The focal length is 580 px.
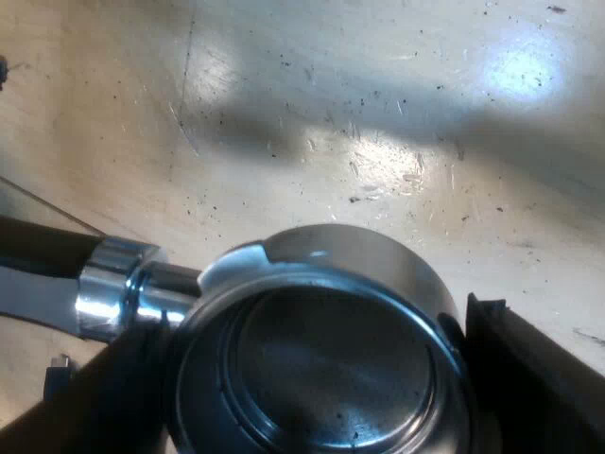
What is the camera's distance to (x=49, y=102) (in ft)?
1.02

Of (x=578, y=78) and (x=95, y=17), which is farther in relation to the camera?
(x=95, y=17)

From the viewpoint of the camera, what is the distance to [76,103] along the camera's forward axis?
0.994ft

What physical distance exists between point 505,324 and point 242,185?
0.19m

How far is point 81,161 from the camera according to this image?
12.36 inches

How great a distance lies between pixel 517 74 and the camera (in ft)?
0.69

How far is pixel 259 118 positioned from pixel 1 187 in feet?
0.61

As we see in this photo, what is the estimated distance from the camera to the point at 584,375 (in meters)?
0.09

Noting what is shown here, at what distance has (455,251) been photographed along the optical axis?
23.9cm

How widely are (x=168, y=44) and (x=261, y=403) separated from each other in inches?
7.55

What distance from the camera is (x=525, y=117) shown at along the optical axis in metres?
0.21

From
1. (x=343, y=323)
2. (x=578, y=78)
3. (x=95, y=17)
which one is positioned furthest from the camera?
(x=95, y=17)

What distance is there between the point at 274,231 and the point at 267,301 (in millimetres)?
148

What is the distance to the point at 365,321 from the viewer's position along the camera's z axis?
0.12m

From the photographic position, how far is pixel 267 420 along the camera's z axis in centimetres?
13.5

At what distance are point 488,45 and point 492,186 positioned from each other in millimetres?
52

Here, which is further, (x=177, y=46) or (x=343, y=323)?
(x=177, y=46)

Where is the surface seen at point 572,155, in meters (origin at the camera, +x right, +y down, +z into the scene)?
(0.094, -0.029, 0.209)

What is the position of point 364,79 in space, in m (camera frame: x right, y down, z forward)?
(0.022, -0.064, 0.233)

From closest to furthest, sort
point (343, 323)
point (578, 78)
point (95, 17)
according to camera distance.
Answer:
1. point (343, 323)
2. point (578, 78)
3. point (95, 17)

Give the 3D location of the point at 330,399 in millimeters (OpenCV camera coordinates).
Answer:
(4, 37, 134)

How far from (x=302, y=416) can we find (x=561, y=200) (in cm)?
13.6

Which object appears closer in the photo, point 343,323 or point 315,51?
point 343,323
